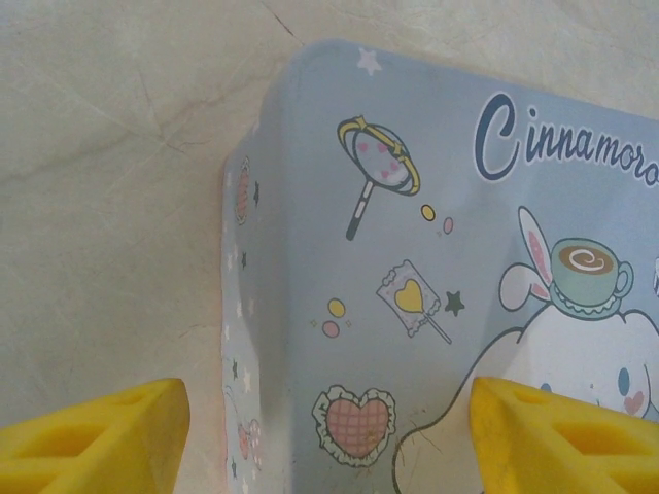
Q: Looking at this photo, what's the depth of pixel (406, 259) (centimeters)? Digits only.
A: 9.1
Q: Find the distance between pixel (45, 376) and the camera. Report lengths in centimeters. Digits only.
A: 12.0
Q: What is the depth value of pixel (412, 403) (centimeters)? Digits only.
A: 8.8
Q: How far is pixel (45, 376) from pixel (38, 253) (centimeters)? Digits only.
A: 3.7
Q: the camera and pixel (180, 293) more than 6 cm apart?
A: Yes.
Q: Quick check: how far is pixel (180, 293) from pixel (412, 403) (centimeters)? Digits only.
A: 8.6
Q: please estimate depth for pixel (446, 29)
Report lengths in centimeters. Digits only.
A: 19.9
